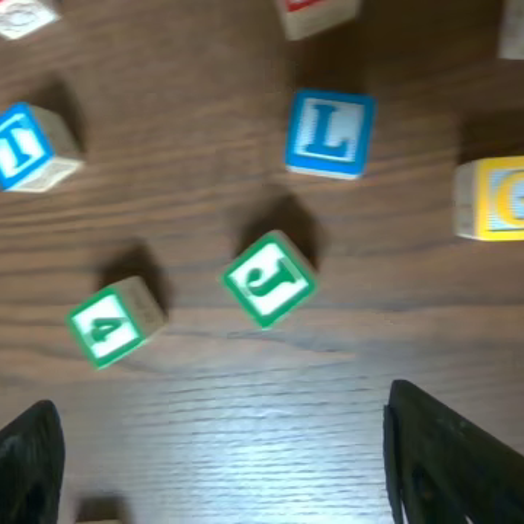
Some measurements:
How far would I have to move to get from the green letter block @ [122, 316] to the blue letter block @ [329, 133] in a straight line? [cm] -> 11.6 cm.
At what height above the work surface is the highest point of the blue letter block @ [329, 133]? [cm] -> 3.1 cm.
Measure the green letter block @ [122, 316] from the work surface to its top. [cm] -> 3.0 cm.
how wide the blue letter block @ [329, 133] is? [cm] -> 2.9 cm.
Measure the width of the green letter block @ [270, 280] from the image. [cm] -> 3.2 cm.
